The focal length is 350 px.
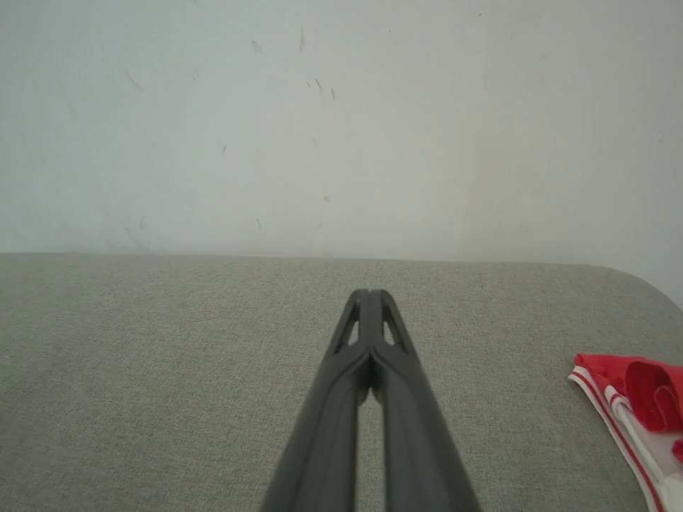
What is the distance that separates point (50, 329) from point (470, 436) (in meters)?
0.401

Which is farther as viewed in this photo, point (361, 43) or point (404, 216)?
point (404, 216)

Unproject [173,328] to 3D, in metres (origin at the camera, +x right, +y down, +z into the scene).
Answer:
(-0.161, 0.070, 0.350)

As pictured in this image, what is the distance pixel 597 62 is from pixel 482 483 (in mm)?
481

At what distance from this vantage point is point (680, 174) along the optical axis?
0.437 meters

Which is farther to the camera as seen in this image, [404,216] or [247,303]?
[404,216]

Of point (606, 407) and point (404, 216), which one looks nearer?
point (606, 407)

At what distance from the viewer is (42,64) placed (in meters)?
0.551

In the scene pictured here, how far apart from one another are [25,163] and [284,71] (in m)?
0.528

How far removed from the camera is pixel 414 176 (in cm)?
52.1

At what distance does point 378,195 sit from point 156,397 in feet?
1.286

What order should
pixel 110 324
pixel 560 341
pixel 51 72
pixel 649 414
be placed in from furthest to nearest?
pixel 51 72 → pixel 110 324 → pixel 560 341 → pixel 649 414

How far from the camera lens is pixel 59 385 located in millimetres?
296

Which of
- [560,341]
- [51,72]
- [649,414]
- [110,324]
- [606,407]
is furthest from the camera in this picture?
[51,72]

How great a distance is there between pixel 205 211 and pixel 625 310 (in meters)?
0.624

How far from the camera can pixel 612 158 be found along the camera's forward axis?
1.468 feet

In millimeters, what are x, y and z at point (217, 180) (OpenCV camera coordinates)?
(-203, -124, 594)

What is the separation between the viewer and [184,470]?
0.745 ft

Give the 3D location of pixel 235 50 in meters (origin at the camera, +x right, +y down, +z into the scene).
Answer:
(-0.144, -0.278, 0.483)

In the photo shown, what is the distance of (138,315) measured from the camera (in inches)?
14.81

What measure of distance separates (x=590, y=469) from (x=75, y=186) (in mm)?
824

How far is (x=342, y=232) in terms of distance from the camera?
597 mm

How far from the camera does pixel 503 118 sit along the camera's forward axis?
45.3cm
